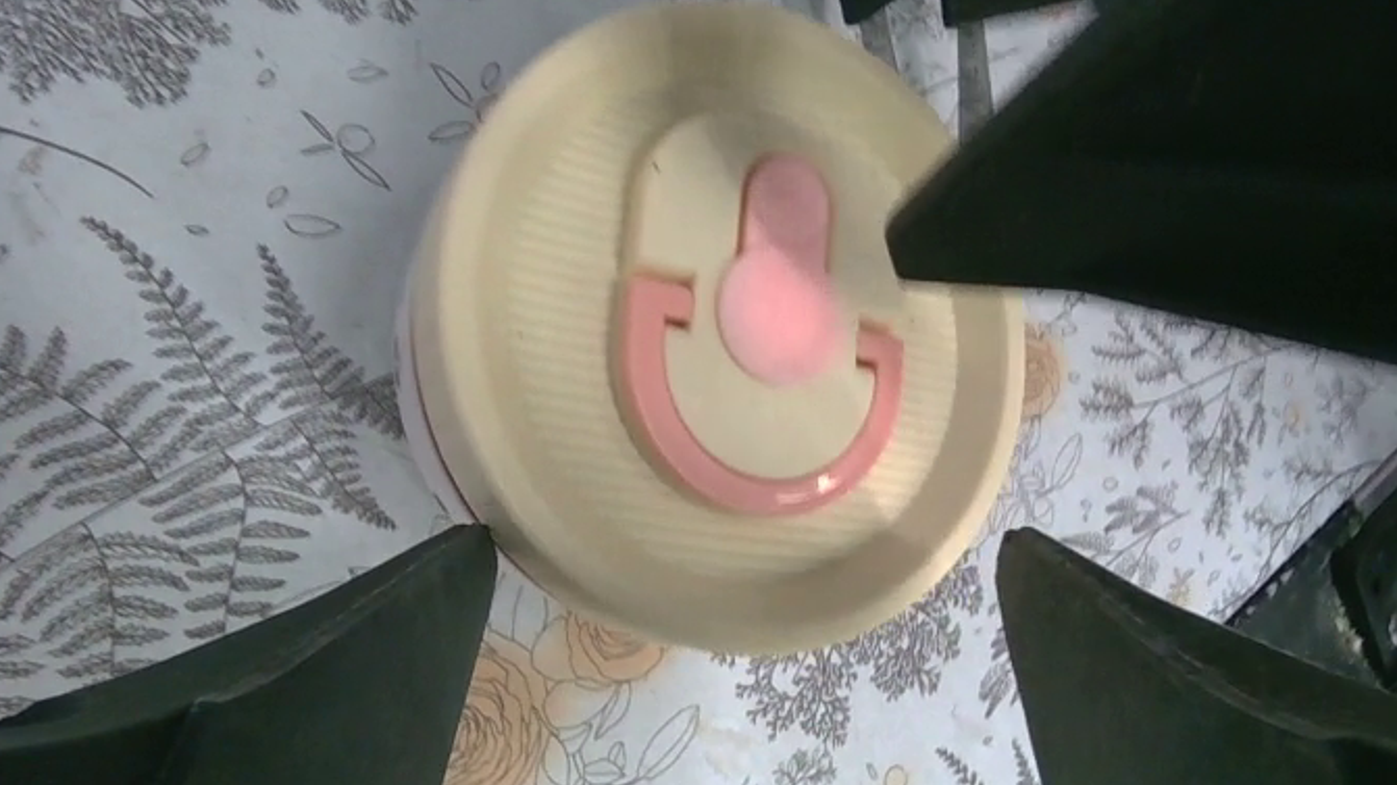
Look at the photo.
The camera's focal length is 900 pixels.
The physical width of the cream-lidded bowl located at (727, 463) comes out to 4.4 inches.
The cream-lidded bowl located at (727, 463) has a depth from the camera of 5.9 inches.
